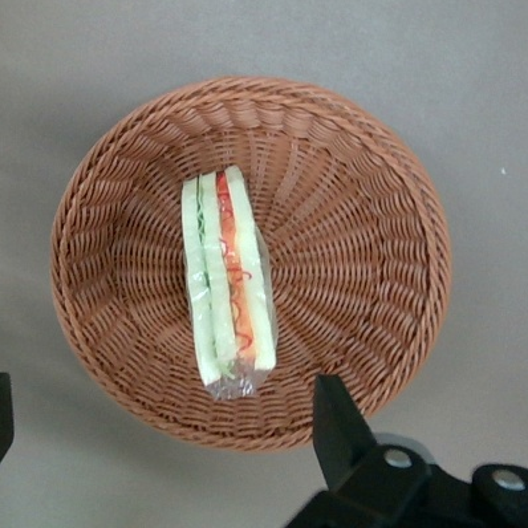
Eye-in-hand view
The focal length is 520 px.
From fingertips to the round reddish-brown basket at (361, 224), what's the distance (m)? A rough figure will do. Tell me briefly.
Approximately 0.28 meters.

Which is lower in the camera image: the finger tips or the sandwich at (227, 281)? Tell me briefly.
The finger tips are lower in the camera image.

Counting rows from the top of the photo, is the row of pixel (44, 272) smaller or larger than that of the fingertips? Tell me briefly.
The row number is smaller for pixel (44, 272).

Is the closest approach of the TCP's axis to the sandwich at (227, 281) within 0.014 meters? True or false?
False.

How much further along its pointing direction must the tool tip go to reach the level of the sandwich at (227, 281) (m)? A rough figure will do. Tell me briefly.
Approximately 0.17 meters.

